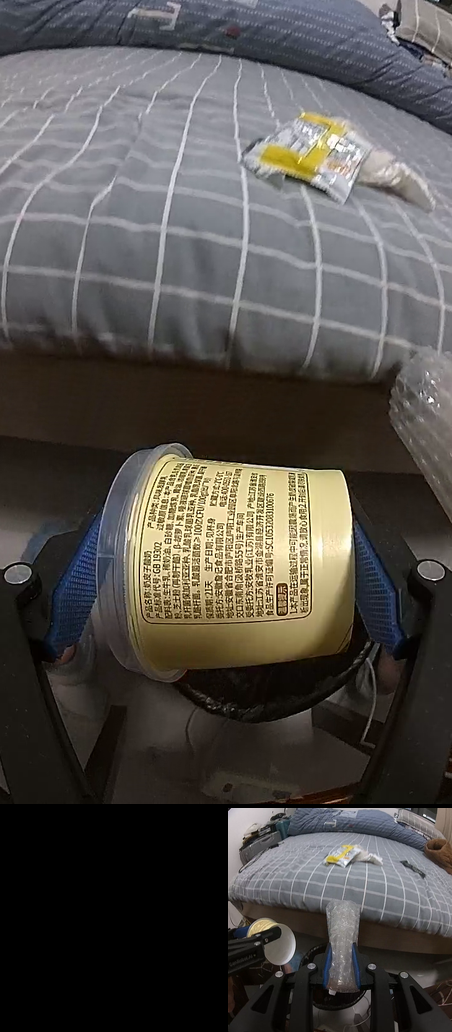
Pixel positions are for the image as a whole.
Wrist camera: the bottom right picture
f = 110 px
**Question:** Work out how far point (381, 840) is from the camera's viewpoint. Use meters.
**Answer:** 0.639 m.

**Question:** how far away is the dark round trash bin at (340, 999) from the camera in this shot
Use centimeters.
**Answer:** Estimated at 31.6 cm.

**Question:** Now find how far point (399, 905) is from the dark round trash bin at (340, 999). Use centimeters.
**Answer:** Approximately 37.2 cm.

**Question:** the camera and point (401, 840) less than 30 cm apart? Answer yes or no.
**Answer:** no

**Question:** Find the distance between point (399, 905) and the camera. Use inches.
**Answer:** It's about 8.6 in away.

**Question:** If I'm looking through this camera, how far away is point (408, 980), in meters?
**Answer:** The camera is 0.053 m from point (408, 980).

